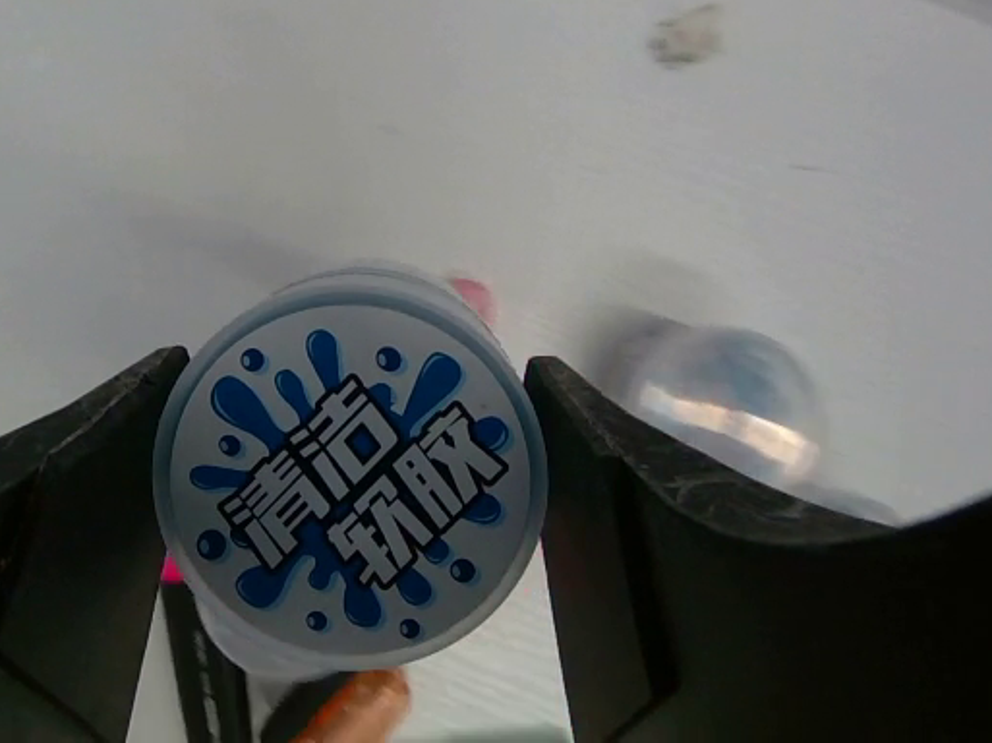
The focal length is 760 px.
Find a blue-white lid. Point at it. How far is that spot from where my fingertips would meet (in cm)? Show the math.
Where the fingertips would meet: pixel (358, 371), depth ≈ 14.9 cm
Blue-white lid: pixel (350, 457), depth ≈ 12.0 cm
Ahead = object depth - fingertip depth = 12.0 - 14.9 = -2.9 cm
Right of the fingertips ≈ 0.0 cm
Down from the fingertips ≈ 1.0 cm
Distance = √(ahead² + right² + down²) = √((-2.9)² + 0.0² + 1.0²) = 3.1 cm
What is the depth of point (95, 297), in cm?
29.4
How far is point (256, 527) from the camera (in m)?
0.120
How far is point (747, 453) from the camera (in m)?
0.288
